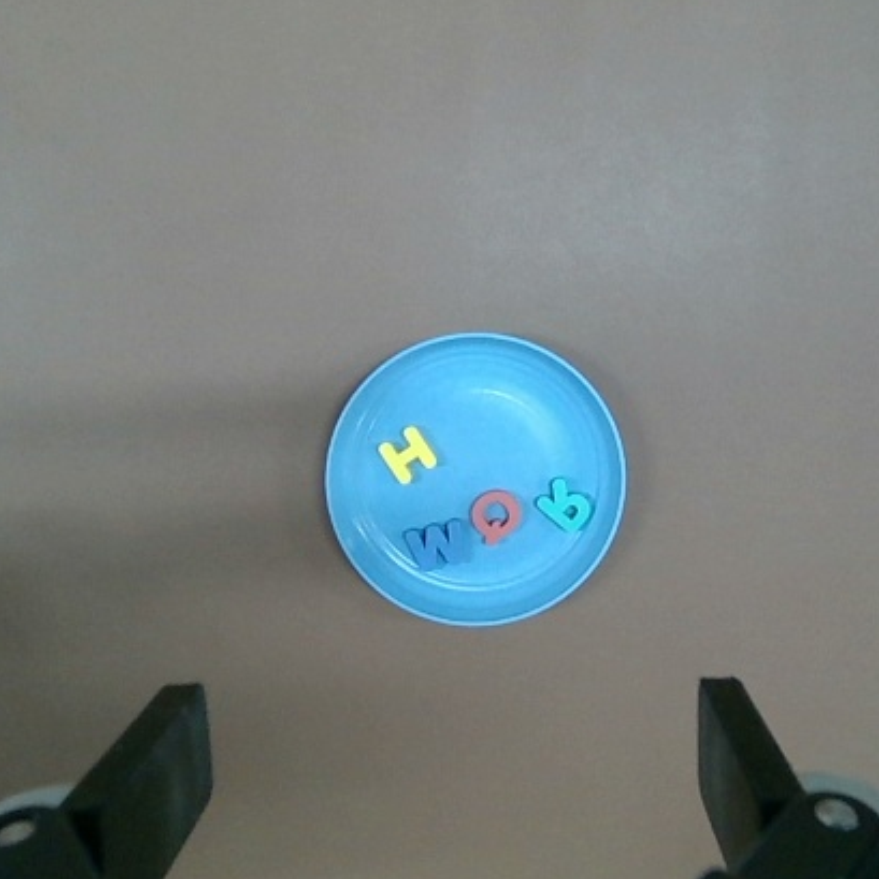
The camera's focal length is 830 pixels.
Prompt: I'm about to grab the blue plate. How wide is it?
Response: The blue plate measures 0.197 m across.

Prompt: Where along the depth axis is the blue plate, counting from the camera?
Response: Seen from the camera, the blue plate lies at a depth of 0.559 m.

